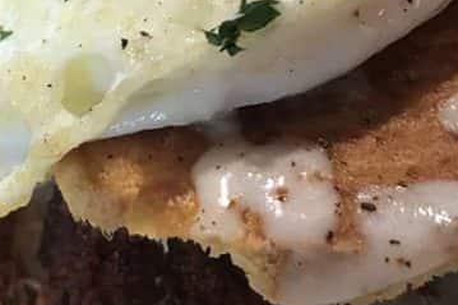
**Question:** In three-dimensional space, how far apart are the spot at (314, 222) and the chopped green herb at pixel (243, 24)?
**Answer:** Roughly 1.2 in.

**Question:** For this image, determine the depth of the spot at (314, 222).
**Answer:** Roughly 10.6 in.

**Question:** How far away from the viewer does the chopped green herb at pixel (243, 24) sit?
**Answer:** Roughly 10.8 in.

**Question:** How far away from the viewer does the spot at (290, 290) sit?
**Answer:** Roughly 10.6 in.

**Question:** What distance separates the spot at (27, 32) from the camera?
**Answer:** Roughly 11.5 in.

**Question:** How far does the spot at (412, 23) lie from the point of view of this shot?
**Answer:** Roughly 11.2 in.

